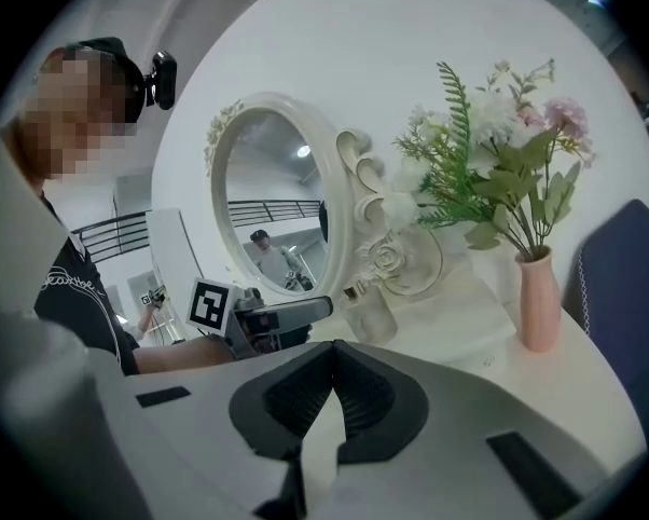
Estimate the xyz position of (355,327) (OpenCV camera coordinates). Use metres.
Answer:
(0.045, 0.100, 0.229)

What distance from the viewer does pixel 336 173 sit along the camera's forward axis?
0.867 ft

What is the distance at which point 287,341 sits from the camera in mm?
201

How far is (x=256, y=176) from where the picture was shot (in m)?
0.442

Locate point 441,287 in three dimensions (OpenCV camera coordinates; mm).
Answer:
(190, 45, 228)

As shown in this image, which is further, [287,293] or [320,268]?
[287,293]

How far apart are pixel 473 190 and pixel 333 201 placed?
0.703 ft

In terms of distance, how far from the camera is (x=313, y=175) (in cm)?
32.6

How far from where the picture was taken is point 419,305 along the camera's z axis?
253mm

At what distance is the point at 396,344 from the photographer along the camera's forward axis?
0.642 feet

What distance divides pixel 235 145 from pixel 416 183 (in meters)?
0.605

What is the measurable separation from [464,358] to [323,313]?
16.9 cm

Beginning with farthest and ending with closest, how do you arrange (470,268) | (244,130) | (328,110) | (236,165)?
1. (236,165)
2. (244,130)
3. (328,110)
4. (470,268)

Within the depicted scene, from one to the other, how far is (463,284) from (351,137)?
0.303 m

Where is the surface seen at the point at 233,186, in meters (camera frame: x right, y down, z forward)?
(-0.327, -0.263, 0.517)

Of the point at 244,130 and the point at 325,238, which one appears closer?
the point at 325,238

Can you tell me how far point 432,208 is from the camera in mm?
132

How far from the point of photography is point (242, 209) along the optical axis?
0.520 meters

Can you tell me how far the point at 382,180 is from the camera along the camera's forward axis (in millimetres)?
239

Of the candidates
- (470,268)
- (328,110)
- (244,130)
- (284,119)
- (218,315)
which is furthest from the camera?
(244,130)

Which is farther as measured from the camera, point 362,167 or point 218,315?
point 362,167

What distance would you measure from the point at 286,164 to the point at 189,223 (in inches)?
37.58

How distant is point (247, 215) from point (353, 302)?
0.462 m
